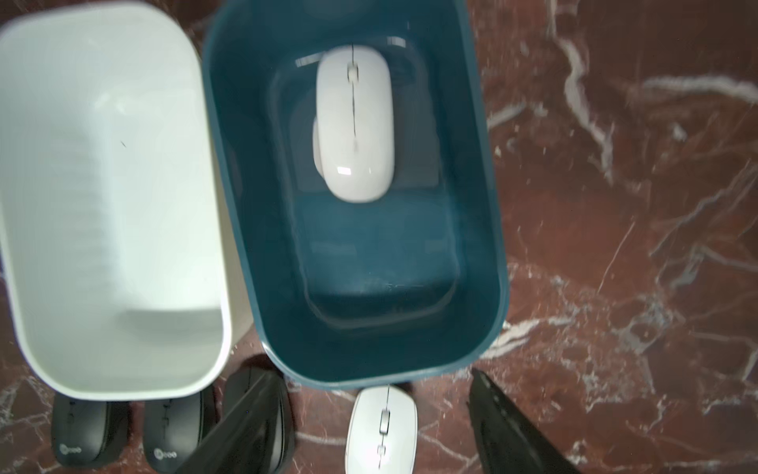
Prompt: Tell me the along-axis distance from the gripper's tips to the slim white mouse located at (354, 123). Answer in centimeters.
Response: 14.6 centimeters

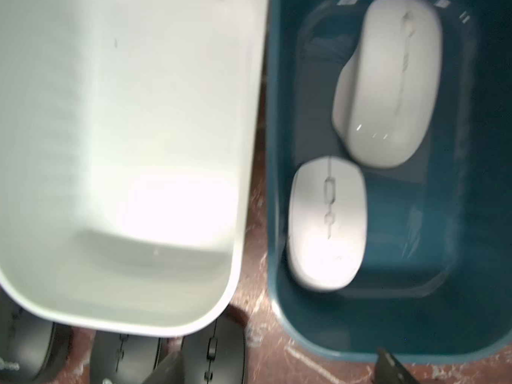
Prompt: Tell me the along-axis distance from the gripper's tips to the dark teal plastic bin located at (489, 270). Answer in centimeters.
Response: 8.4 centimeters

